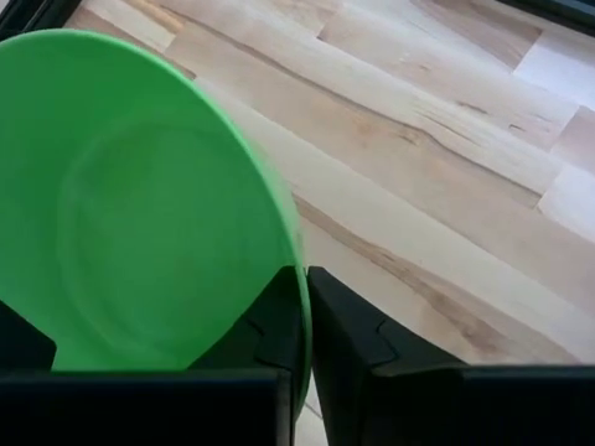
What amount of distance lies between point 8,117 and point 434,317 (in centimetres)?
28.8

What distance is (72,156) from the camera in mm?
145

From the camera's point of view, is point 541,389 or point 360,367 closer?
point 541,389

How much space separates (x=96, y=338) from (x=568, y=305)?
299 millimetres

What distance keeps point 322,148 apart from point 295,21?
0.441 ft

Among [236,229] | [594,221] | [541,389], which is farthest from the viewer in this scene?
[594,221]

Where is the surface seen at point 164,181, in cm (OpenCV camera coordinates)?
(-4.9, -1.5, 14.4)

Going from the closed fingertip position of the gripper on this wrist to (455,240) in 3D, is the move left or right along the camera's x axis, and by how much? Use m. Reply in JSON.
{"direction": "right", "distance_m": 0.116}

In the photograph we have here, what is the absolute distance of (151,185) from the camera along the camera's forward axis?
0.478 ft

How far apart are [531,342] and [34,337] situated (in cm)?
30.2

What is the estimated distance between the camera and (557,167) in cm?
30.9

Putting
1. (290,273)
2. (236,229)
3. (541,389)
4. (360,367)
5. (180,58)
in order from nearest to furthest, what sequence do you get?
(541,389)
(360,367)
(290,273)
(236,229)
(180,58)

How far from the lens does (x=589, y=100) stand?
313 millimetres

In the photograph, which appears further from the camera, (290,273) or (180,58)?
(180,58)

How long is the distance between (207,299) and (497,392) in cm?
12.2

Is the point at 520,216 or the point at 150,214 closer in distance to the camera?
the point at 150,214

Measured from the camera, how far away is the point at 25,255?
0.15m

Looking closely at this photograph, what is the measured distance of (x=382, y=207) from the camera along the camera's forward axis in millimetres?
333

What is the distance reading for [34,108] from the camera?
12.8 centimetres

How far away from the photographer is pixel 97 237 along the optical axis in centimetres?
15.3

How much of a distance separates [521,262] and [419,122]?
13.3 centimetres

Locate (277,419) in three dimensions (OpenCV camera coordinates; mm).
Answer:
(-2, 17, 35)

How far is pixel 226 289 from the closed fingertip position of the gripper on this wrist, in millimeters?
45

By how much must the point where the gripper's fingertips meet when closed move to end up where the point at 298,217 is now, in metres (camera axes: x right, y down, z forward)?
(-0.004, -0.023, 0.237)

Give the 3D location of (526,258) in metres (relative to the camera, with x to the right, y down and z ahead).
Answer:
(0.165, 0.026, 0.301)

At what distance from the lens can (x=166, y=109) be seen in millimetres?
134

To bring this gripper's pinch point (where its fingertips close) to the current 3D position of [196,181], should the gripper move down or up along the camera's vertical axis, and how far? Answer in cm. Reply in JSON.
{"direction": "up", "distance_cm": 3.3}
